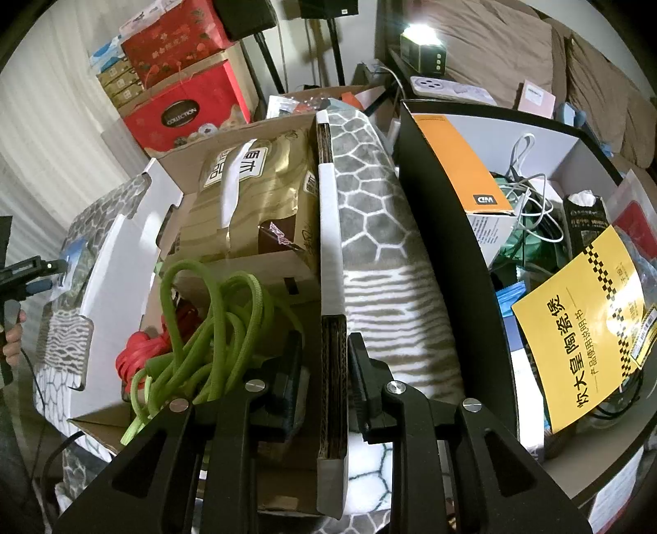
Q1. Range to the open cardboard box at (122, 246)? Answer in a sentence.
A1. The depth of the open cardboard box at (122, 246) is 159 mm.

Q2. is the black box at (444, 246) more distant from the lens than the gold bag at (255, 192)
(Y/N)
A2. Y

Q3. How far does the open cardboard box at (122, 246) sit from the spot at pixel (333, 120)? Reply in plain English.
A3. Straight-line distance, the spot at pixel (333, 120) to the open cardboard box at (122, 246): 268 mm.

Q4. Estimate how far from the lens the spot at pixel (450, 421) is. Answer in a sentence.
A4. The camera's distance to the spot at pixel (450, 421) comes out to 63 mm.

Q5. Quick one: depth of the spot at pixel (373, 462)? Answer in a sentence.
A5. The range from the camera to the spot at pixel (373, 462) is 111 mm.

Q6. Which is the more faraway one, the spot at pixel (333, 120) or the spot at pixel (351, 196)? Answer in a sentence.
A6. Comparing how far the spot at pixel (333, 120) and the spot at pixel (351, 196) are from the camera, the farther is the spot at pixel (333, 120).

Q7. depth from camera for the spot at pixel (496, 192)
Answer in a sentence.
A7. From the viewpoint of this photo, the spot at pixel (496, 192) is 126 mm away.

